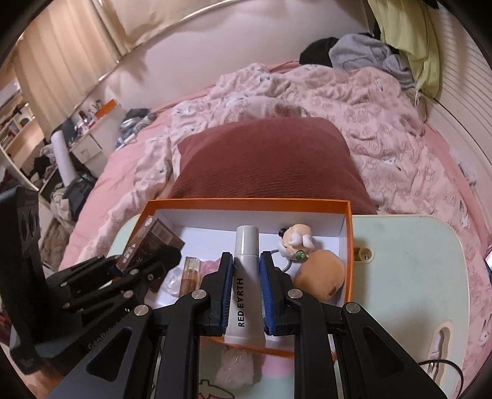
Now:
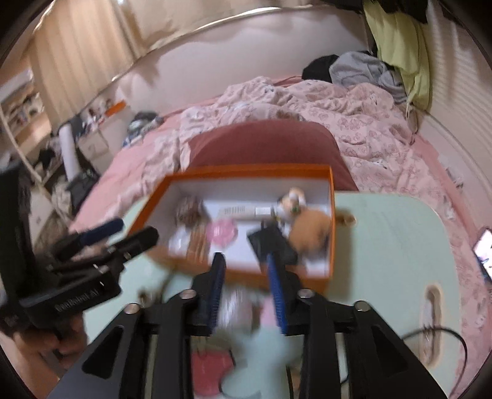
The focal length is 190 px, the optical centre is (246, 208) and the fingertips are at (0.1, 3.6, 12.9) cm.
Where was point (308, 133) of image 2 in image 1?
[314, 137]
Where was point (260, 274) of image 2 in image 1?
[260, 346]
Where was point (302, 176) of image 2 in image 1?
[309, 208]
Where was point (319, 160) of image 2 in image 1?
[328, 175]
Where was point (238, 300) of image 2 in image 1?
[238, 362]
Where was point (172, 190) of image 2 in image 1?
[156, 217]
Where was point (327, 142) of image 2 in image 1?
[336, 147]
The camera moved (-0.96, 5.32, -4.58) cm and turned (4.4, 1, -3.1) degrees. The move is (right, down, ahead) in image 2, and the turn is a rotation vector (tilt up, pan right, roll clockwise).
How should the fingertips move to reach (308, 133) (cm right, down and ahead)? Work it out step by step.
Same point in image 1: (314, 137)
Lens distortion: too large to triangulate
Estimated depth ≈ 28.8 cm
Right of the camera ≈ 10.5 cm
Down from the camera ≈ -12.5 cm
From the fingertips = (right, down, depth) - fingertips = (10.5, -12.5, 28.8) - (0.1, 3.6, 12.9) = (10.4, -16.1, 15.9) cm
If I closed now, would that point be between the fingertips? no
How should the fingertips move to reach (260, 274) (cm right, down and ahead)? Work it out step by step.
Same point in image 1: (260, 346)
Lens distortion: too large to triangulate
Estimated depth ≈ 15.1 cm
Right of the camera ≈ 1.2 cm
Down from the camera ≈ 5.5 cm
From the fingertips = (right, down, depth) - fingertips = (1.2, 5.5, 15.1) - (0.1, 3.6, 12.9) = (1.1, 1.9, 2.2) cm
If I closed now, would that point be between the fingertips? no
